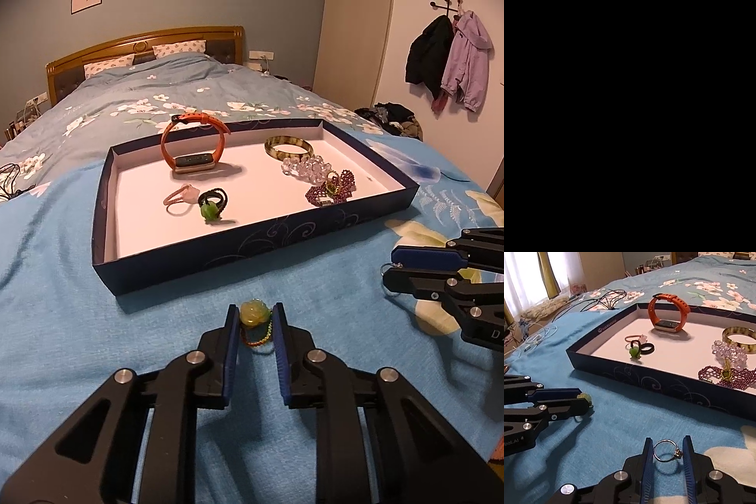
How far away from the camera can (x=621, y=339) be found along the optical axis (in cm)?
29.1

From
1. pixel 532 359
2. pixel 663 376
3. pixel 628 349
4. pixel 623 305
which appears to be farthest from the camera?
pixel 623 305

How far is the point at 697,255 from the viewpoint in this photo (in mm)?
1668

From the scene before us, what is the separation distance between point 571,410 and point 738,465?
0.15m

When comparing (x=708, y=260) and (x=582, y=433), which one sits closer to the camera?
(x=582, y=433)

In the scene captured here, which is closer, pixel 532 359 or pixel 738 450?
pixel 738 450

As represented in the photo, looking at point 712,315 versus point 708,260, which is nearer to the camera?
point 712,315

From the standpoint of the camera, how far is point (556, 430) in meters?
0.18

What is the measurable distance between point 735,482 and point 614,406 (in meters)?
0.14

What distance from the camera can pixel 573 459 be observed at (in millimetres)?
144

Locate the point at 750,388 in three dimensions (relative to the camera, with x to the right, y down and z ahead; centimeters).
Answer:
(12.3, 0.8, 15.1)

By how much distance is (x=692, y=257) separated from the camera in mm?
1738

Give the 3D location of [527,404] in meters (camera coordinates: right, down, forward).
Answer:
(-0.158, 0.034, 0.233)

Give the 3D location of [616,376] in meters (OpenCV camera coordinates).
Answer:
(-0.015, -0.002, 0.204)

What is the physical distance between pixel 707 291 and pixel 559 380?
594mm

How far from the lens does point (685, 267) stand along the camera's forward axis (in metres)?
1.33

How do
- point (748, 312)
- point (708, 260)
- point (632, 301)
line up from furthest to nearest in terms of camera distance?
point (708, 260) → point (632, 301) → point (748, 312)

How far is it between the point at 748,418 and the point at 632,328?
0.25 meters

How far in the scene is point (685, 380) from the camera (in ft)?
0.47

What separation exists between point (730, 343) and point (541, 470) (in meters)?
0.27

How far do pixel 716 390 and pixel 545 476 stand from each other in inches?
6.90

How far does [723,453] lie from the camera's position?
0.367 ft

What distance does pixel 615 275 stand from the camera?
2557mm
